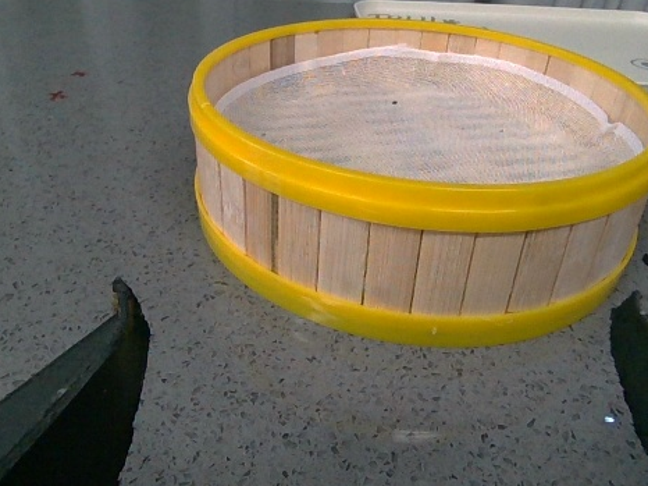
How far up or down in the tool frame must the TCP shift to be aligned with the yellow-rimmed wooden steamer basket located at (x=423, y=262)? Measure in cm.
down by 4.0

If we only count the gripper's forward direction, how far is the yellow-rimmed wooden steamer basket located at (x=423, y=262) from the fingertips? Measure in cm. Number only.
7.5

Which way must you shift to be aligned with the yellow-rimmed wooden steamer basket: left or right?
right

